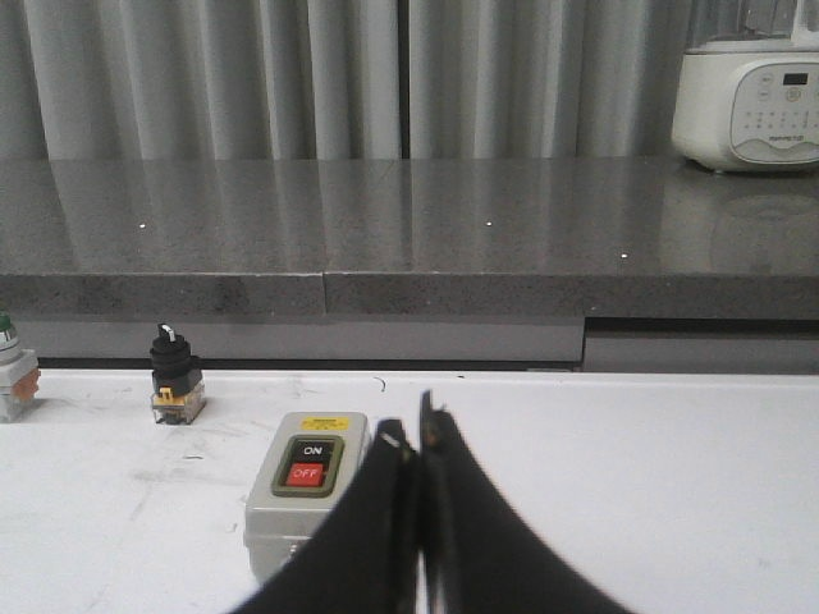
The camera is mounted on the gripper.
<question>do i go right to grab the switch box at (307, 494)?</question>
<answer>no</answer>
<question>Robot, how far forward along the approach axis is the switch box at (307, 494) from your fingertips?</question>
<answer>approx. 17.5 cm</answer>
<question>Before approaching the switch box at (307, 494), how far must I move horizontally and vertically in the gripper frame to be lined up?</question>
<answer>5.6 cm to the left; 14.4 cm down</answer>
